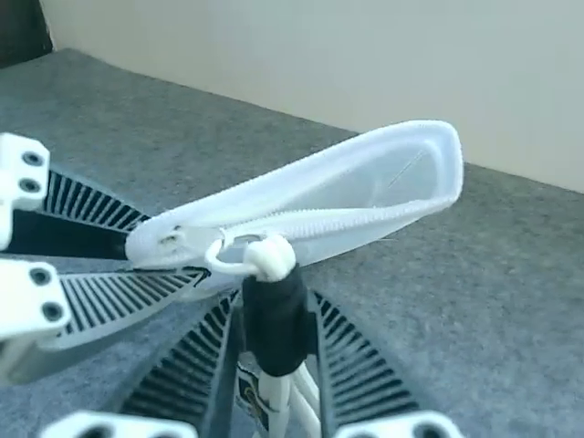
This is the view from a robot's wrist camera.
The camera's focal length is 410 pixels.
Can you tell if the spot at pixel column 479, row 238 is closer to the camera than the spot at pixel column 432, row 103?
Yes.

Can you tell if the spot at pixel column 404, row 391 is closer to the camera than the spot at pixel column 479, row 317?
Yes.

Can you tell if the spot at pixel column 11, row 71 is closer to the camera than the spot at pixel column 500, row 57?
No.

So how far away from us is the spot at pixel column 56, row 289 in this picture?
About 12.9 cm.

